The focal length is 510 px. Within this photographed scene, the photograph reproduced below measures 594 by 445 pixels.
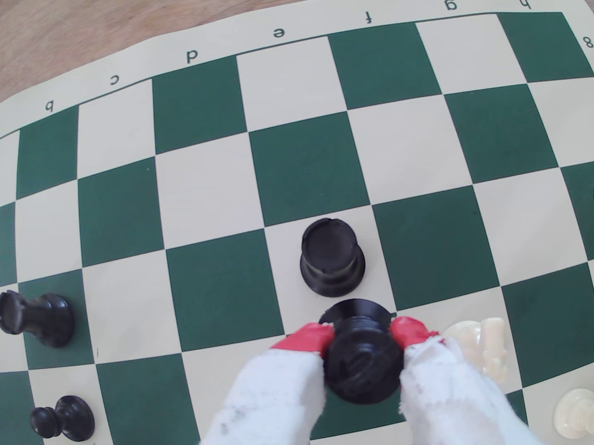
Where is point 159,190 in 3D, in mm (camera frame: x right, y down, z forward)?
(-52, -12, 184)

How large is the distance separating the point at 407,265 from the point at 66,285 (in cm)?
13.0

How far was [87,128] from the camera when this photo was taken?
19.6cm

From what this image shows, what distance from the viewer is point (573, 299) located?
158 mm

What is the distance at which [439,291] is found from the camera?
165mm

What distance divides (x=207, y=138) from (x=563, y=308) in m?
0.146

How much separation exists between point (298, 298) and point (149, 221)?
0.062 meters

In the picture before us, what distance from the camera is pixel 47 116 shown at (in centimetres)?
20.1

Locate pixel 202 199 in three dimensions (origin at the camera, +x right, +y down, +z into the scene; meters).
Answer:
(-0.034, -0.008, 0.182)

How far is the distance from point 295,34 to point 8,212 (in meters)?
0.149

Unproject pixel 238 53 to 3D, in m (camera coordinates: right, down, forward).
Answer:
(-0.025, -0.069, 0.197)

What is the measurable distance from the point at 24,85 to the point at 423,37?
19.4cm

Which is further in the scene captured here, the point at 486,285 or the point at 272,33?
the point at 272,33

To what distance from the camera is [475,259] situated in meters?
0.166

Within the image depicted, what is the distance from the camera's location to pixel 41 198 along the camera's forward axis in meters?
0.190

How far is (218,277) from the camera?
174 mm

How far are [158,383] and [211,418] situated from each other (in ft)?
0.075

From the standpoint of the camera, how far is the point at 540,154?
174 millimetres

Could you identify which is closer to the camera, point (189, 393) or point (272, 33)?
point (189, 393)

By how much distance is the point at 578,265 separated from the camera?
0.162m
